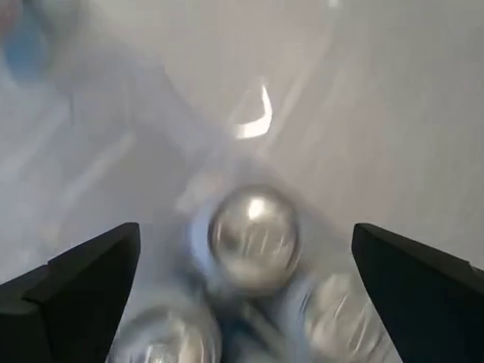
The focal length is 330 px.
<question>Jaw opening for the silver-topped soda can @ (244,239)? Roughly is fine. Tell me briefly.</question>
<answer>About 4 in across.</answer>
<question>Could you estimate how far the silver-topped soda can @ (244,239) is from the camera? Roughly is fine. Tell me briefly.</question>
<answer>The camera is 12 in from the silver-topped soda can @ (244,239).</answer>
